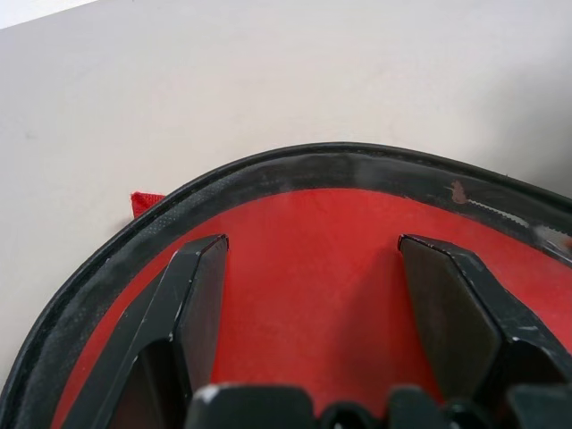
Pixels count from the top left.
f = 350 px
Looking through the camera, the spot at pixel x=541, y=290 is about 103 millimeters away.
The spot at pixel x=299, y=199 has a depth from the camera of 126 millimeters.
The spot at pixel x=380, y=139 has a depth from the camera of 171 millimeters.
In camera coordinates, the spot at pixel x=388, y=264 has a depth of 111 millimeters.
